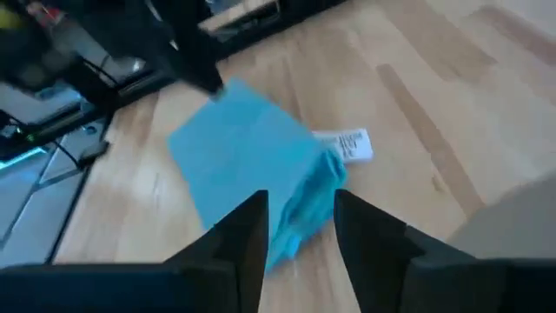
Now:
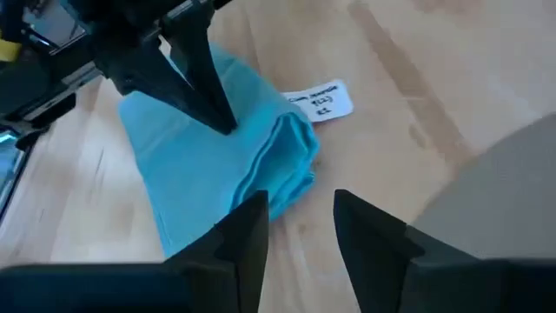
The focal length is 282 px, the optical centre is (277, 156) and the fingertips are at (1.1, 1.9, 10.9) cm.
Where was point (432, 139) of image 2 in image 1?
[450, 189]
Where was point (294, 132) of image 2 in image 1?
[329, 165]
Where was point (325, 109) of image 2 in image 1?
[350, 153]
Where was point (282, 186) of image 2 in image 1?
[319, 208]
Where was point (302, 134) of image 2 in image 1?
[334, 167]
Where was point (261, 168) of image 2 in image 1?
[302, 195]
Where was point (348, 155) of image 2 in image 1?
[373, 194]
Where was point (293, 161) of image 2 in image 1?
[327, 189]
